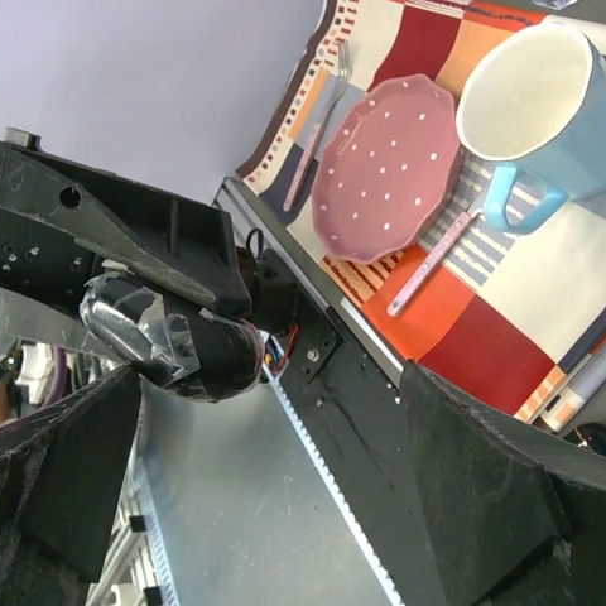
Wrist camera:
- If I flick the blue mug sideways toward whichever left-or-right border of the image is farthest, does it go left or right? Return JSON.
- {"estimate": "left"}
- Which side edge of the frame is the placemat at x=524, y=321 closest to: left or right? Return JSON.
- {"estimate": "right"}
